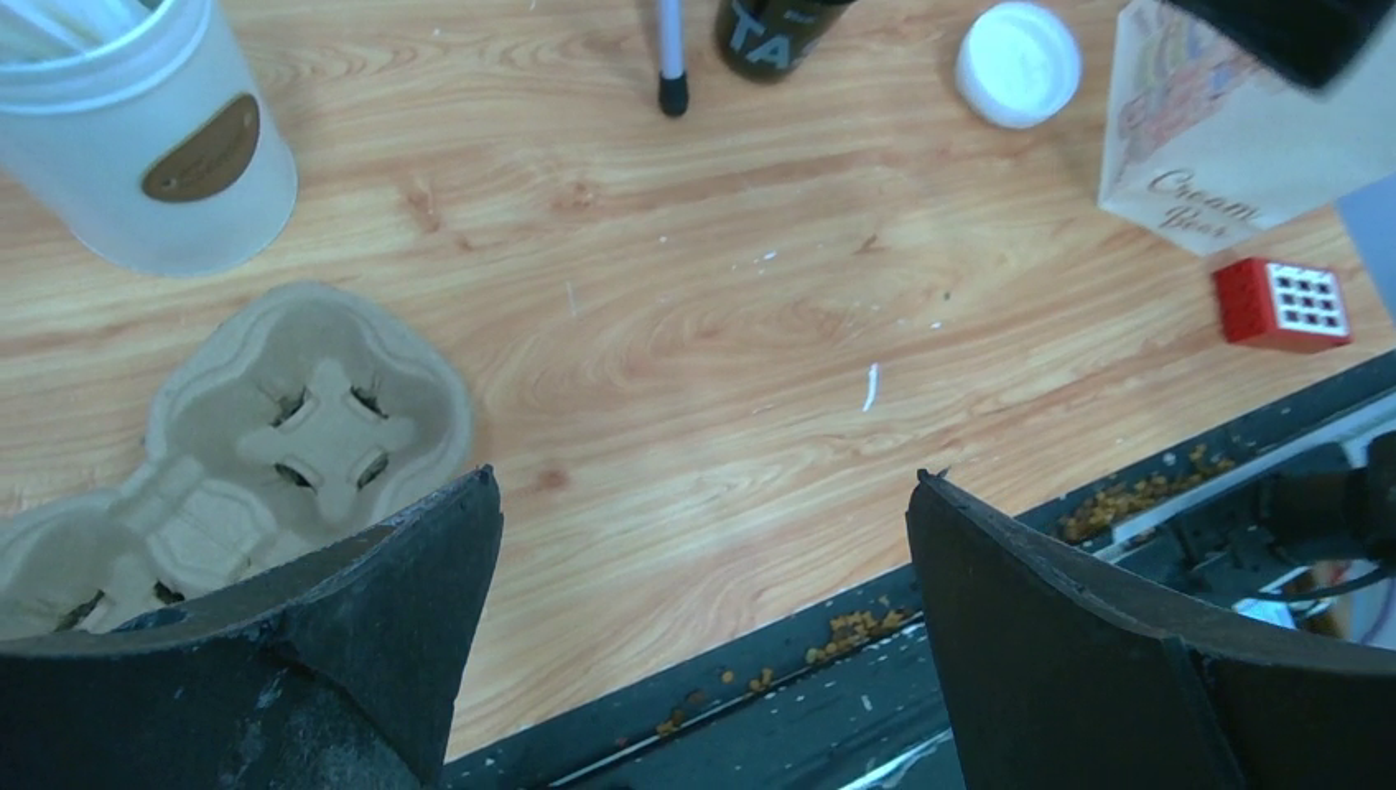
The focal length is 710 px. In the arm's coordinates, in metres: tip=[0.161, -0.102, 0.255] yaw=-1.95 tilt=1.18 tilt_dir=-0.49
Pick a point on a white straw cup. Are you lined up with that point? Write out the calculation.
White straw cup: at (142, 147)
Spot straight below the gripper: (574, 555)
Offset right in the image: about -0.183 m
Offset up in the image: about 0.137 m
Image right, in the arm's axes = (cos(yaw), sin(yaw)) = (cos(-1.95), sin(-1.95)) = (-0.370, -0.929)
Image up, in the arm's axes = (-sin(yaw), cos(yaw)) = (0.929, -0.370)
Move = offset right * image right + offset up * image up = -0.183 * (-0.370, -0.929) + 0.137 * (0.929, -0.370) = (0.195, 0.119) m
Target = tip + move = (0.161, -0.102) + (0.195, 0.119) = (0.356, 0.017) m
Length of the move = sqrt(0.195^2 + 0.119^2) = 0.228 m
Lined up (within 0.02 m)? 0.228 >= 0.02, so no
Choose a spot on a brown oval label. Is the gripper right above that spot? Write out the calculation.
Brown oval label: at (196, 171)
Spot straight below the gripper: (574, 555)
Offset right in the image: about -0.175 m
Offset up in the image: about 0.145 m
Image right, in the arm's axes = (cos(yaw), sin(yaw)) = (cos(-1.95), sin(-1.95)) = (-0.370, -0.929)
Image up, in the arm's axes = (-sin(yaw), cos(yaw)) = (0.929, -0.370)
Move = offset right * image right + offset up * image up = -0.175 * (-0.370, -0.929) + 0.145 * (0.929, -0.370) = (0.199, 0.109) m
Target = tip + move = (0.161, -0.102) + (0.199, 0.109) = (0.360, 0.007) m
Length of the move = sqrt(0.199^2 + 0.109^2) = 0.227 m
Lined up (within 0.02 m)? 0.227 >= 0.02, so no
